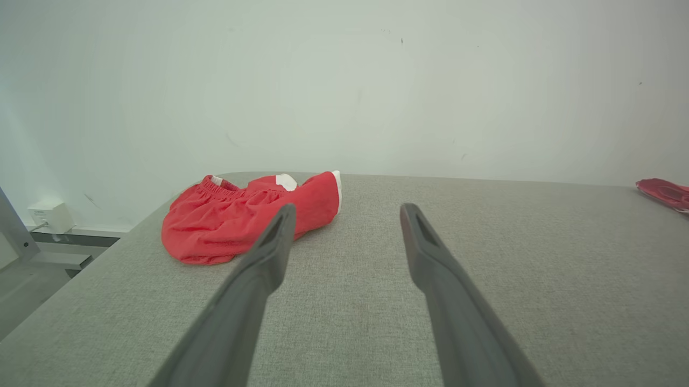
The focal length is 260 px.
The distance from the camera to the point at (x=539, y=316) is 228 mm.
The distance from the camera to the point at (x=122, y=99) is 619 mm.
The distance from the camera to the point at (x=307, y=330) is 218 mm.
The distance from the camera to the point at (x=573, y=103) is 591 mm.
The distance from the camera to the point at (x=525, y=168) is 661 mm.
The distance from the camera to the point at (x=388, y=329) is 219 mm.
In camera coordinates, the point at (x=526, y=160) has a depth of 653 mm.
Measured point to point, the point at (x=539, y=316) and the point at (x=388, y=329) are 138 mm apart.
